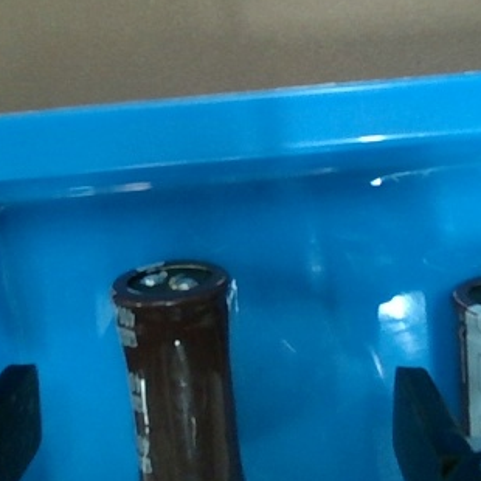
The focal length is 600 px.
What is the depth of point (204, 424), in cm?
14.3
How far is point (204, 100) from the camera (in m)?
0.128
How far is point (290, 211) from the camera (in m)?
0.162
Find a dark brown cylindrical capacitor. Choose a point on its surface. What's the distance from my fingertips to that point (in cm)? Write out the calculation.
Where the fingertips would meet: pixel (217, 399), depth ≈ 16.4 cm
Dark brown cylindrical capacitor: pixel (173, 304), depth ≈ 13.6 cm
Ahead = object depth − fingertip depth = 13.6 − 16.4 = -2.8 cm
Right of the fingertips ≈ -0.8 cm
Down from the fingertips ≈ -3.2 cm
Distance = √(ahead² + right² + down²) = √((-2.8)² + (-0.8)² + (-3.2)²) = 4.3 cm
